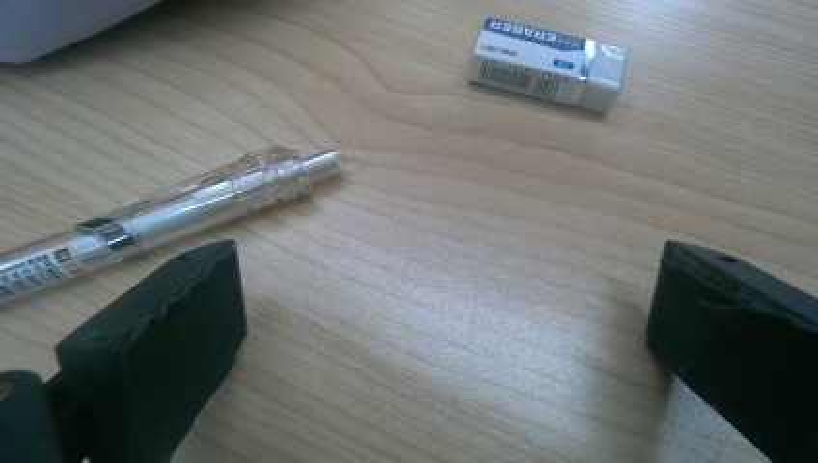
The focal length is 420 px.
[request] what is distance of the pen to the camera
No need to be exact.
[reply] 4 inches.
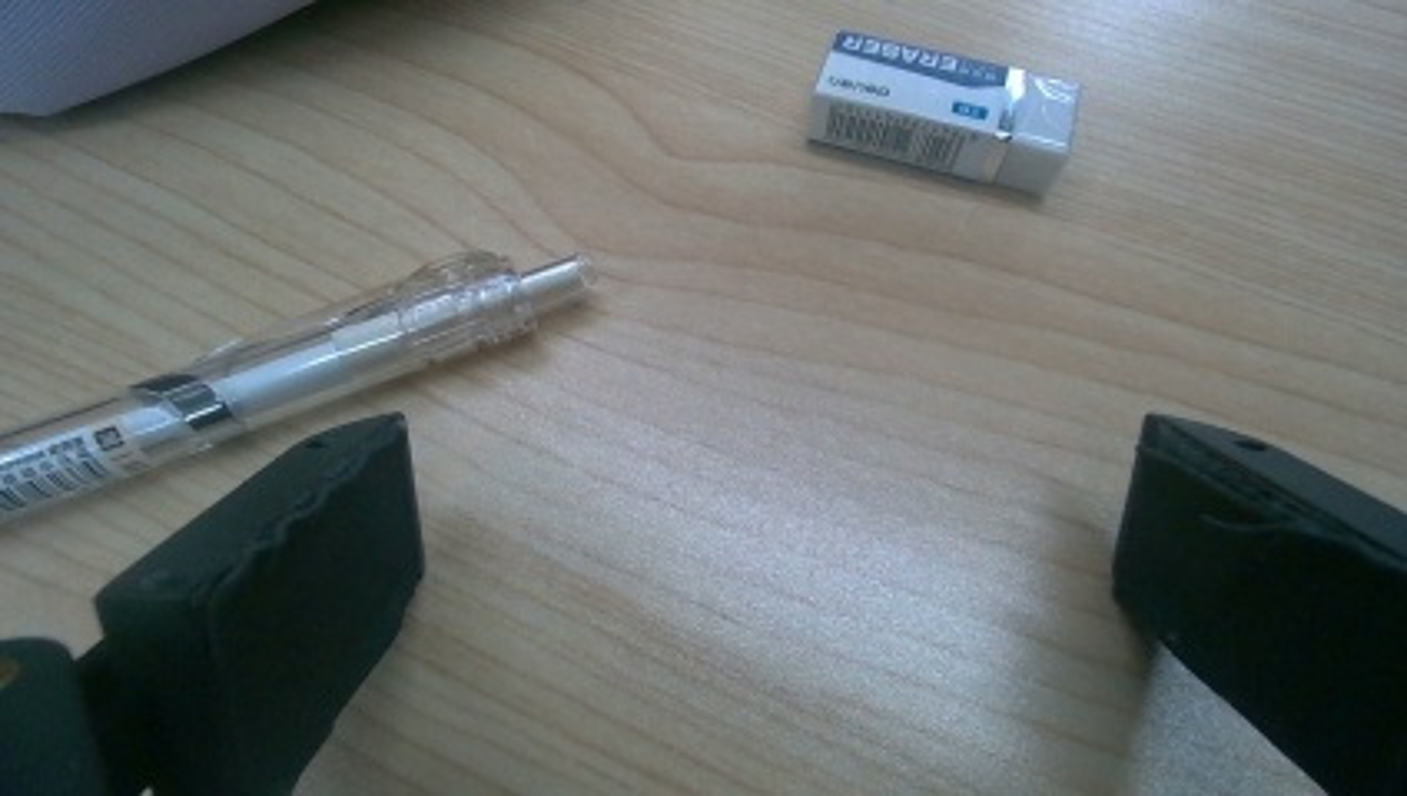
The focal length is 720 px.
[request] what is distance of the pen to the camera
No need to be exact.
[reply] 4 inches.
